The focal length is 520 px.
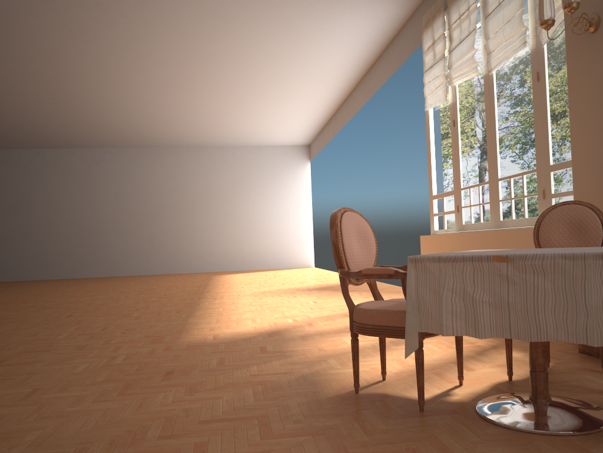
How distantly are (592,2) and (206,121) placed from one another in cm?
1128

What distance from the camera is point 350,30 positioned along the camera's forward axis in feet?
26.4

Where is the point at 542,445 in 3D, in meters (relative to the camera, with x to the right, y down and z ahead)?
(0.85, 0.75, 1.85)

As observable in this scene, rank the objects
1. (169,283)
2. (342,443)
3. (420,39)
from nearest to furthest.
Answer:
(342,443)
(420,39)
(169,283)

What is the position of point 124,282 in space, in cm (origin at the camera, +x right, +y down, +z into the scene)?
(-438, 122, 1293)

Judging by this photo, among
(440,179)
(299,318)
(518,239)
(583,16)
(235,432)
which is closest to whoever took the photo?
(235,432)

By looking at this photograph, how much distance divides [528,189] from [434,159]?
217 centimetres

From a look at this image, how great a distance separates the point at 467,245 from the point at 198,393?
3698 mm

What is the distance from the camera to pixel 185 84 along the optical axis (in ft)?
33.8

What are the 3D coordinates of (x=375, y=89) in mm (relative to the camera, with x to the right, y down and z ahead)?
(1346, -2609, 9510)

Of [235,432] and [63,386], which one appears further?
[63,386]

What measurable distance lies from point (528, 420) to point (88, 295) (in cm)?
855

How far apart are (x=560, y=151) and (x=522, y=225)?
0.81m

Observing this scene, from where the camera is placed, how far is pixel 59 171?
16031 millimetres

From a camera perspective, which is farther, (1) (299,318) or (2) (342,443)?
(1) (299,318)

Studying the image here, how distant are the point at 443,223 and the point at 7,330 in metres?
5.01

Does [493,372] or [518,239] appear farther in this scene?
[518,239]

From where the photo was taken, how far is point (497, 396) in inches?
94.0

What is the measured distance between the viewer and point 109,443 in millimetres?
2033

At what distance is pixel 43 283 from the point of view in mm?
13883

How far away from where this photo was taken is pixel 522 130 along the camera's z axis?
471 cm

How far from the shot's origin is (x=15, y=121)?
12.6 m

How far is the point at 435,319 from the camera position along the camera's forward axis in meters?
2.05
